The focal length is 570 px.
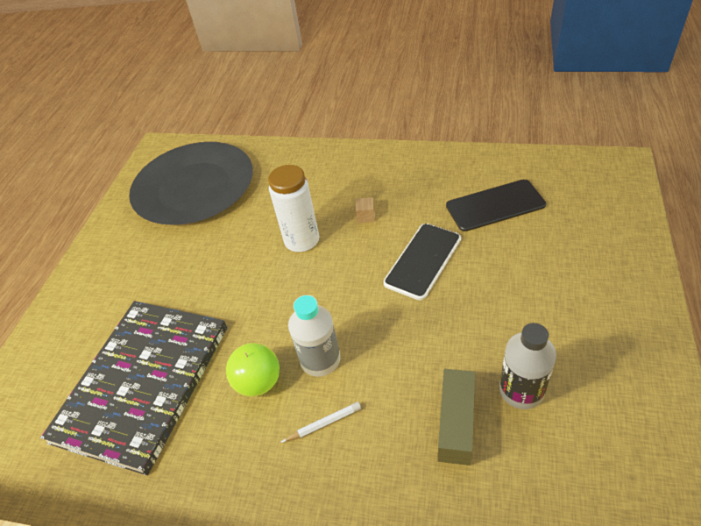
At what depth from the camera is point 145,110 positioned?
2.445 metres

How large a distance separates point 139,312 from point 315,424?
342 millimetres

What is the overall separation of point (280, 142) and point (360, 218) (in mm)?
298

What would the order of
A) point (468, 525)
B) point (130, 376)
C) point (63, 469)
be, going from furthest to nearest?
point (130, 376) > point (63, 469) > point (468, 525)

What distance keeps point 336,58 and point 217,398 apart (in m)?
2.079

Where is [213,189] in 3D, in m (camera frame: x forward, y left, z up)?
(1.088, 0.261, 0.139)

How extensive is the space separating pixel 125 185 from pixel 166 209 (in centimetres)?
13.5

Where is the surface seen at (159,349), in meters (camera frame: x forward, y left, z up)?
(0.838, 0.280, -0.126)

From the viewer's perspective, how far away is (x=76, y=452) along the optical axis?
2.510 ft

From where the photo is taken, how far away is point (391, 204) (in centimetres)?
101.5

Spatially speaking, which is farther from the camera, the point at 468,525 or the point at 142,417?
the point at 142,417

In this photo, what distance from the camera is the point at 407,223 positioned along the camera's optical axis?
3.214 feet

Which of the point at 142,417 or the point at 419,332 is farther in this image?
the point at 419,332

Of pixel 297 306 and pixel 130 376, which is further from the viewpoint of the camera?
pixel 130 376

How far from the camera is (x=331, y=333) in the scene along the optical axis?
2.477 feet

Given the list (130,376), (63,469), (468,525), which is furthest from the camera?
(130,376)

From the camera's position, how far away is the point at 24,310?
1.767 meters

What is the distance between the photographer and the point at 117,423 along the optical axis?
0.766 metres

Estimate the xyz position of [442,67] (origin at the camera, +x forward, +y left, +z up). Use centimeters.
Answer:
(241.6, -39.0, 82.6)

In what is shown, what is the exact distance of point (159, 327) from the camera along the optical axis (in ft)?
2.838

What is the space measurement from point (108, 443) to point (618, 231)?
81.7cm

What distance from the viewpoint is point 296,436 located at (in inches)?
29.12

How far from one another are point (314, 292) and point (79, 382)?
36.2cm
